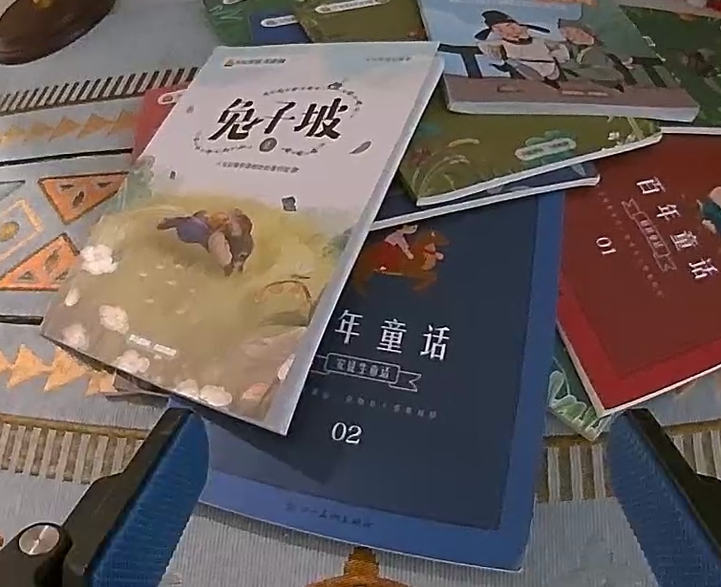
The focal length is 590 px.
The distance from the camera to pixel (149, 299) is 286 millimetres.
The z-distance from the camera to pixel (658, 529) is 86 millimetres.
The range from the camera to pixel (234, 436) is 252 millimetres.
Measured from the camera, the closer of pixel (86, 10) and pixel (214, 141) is pixel (214, 141).
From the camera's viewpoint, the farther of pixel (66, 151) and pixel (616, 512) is pixel (66, 151).
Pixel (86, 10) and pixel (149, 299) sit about 353 millimetres from each other.
